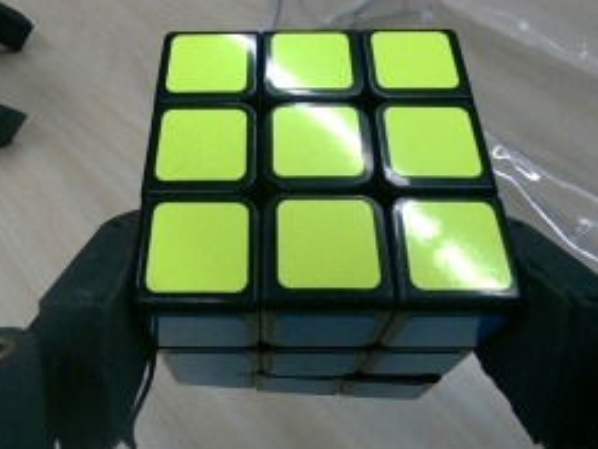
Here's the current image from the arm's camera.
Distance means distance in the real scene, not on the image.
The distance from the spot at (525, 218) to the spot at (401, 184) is 19.5 centimetres.
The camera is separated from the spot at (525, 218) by 25.6 centimetres.
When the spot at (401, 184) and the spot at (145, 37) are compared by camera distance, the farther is the spot at (145, 37).
